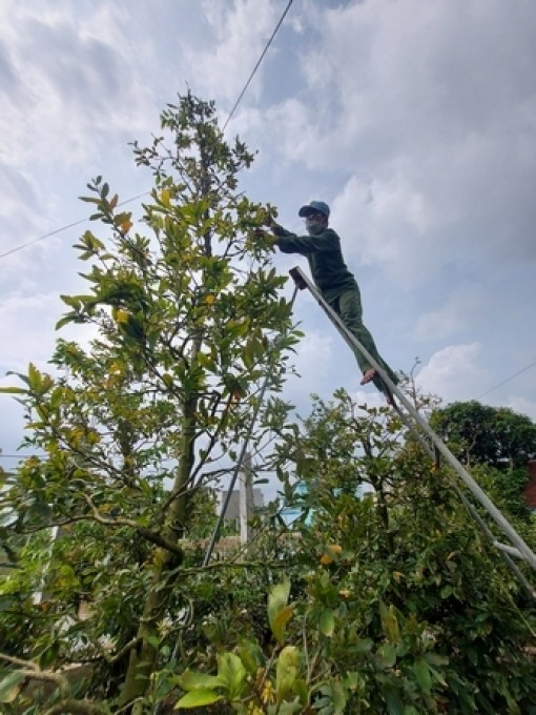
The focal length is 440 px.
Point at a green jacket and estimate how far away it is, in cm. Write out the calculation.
Position in the image: (320, 260)
Edge pixels: (275, 226), (351, 288)
Size in pixels = √((351 − 275)² + (288 − 226)²) = 98 px
Real size ≈ 83.3 cm
Distance from the camera = focal length × real size ÷ size in pixels = 440 × 83.3 ÷ 98 = 374.0 cm
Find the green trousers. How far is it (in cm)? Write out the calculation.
Position in the image: (361, 332)
Edge pixels: (342, 293), (383, 391)
Size in pixels = √((383 − 342)² + (391 − 293)²) = 106 px
Real size ≈ 84.6 cm
Distance from the camera = focal length × real size ÷ size in pixels = 440 × 84.6 ÷ 106 = 351.2 cm
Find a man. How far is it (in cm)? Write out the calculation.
Position in the image: (334, 283)
Edge pixels: (299, 211), (391, 403)
Size in pixels = √((391 − 299)² + (403 − 211)²) = 213 px
Real size ≈ 180.0 cm
Distance from the camera = focal length × real size ÷ size in pixels = 440 × 180.0 ÷ 213 = 371.8 cm
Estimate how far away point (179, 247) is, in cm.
212.9
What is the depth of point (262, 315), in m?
2.18
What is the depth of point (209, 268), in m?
2.06
